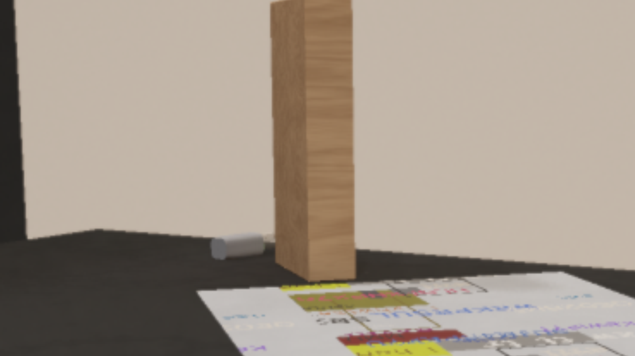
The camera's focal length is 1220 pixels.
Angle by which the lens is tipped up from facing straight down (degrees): 85
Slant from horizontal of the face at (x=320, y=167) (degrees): 90
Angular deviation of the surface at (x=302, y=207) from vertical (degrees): 0
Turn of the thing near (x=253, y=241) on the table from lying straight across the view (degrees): 44
